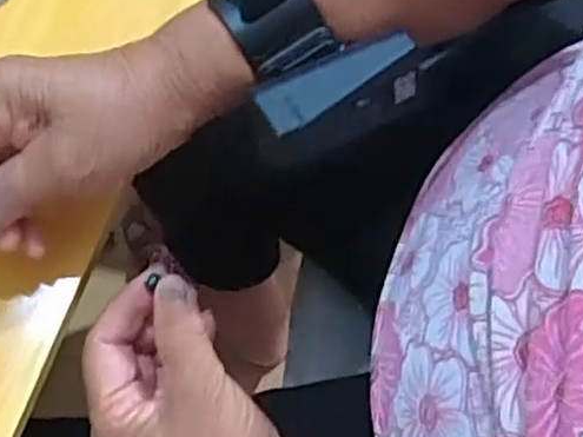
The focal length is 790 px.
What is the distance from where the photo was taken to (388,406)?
35.2cm

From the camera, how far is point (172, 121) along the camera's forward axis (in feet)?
1.073

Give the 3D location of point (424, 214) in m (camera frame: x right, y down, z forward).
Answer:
(0.060, -0.002, 0.386)

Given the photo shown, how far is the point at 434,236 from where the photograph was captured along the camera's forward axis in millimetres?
364

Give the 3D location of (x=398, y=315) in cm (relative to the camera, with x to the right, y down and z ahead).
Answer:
(4.5, 4.3, 36.0)

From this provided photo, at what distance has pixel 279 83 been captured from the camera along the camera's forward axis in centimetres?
31.4

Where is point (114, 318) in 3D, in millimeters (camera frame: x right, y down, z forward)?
(-81, 45, 350)

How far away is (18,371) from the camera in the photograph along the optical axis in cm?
34.9

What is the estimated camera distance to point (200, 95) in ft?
1.073

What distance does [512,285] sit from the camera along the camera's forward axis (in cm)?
29.7

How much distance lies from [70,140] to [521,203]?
0.577 feet

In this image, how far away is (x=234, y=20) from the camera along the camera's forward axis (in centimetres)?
32.5

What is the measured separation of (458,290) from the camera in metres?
0.329
